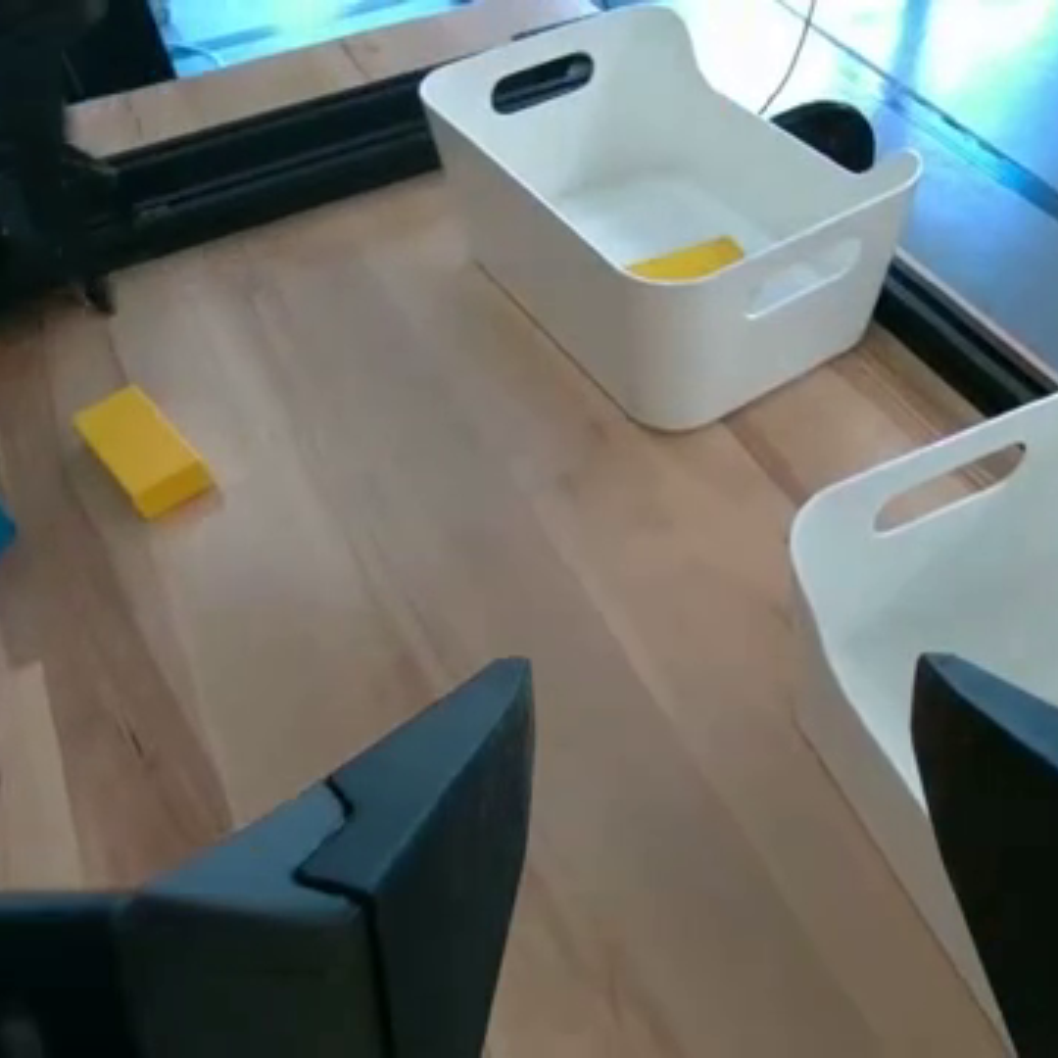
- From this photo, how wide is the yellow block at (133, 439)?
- roughly 2.8 centimeters
